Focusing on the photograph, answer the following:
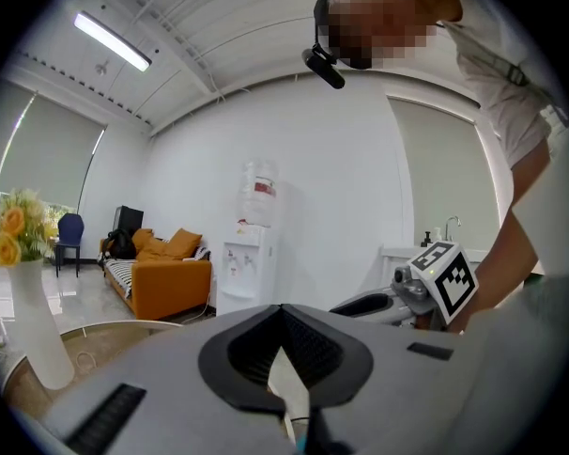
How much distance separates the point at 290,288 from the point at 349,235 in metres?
0.580

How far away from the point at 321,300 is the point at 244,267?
60.3 cm

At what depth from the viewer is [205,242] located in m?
1.301

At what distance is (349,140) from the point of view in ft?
3.403

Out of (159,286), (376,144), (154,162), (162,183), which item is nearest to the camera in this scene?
(159,286)

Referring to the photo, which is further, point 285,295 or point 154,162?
point 154,162

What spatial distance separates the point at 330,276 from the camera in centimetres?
95.2

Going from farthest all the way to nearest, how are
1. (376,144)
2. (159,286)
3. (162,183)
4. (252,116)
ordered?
(162,183)
(252,116)
(376,144)
(159,286)

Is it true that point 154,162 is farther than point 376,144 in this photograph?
Yes

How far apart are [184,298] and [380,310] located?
129.8 cm

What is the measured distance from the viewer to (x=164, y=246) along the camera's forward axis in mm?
1244

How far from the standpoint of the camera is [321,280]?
966mm

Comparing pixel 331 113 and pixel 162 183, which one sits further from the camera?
pixel 162 183

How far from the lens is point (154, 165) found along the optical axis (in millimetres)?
1961

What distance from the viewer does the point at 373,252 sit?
89.3 centimetres

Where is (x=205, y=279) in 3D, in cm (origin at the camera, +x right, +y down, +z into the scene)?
(-72.3, 47.5, 114.0)

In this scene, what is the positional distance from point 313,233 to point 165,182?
223.4cm

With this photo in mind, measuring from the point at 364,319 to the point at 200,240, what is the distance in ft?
4.760

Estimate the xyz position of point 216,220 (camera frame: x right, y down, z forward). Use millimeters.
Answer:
(-661, -71, 1293)

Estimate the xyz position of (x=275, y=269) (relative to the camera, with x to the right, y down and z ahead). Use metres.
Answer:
(-0.065, 0.311, 1.024)

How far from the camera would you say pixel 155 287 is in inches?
27.61

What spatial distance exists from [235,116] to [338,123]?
1.257 m

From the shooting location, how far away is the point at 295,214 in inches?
42.66
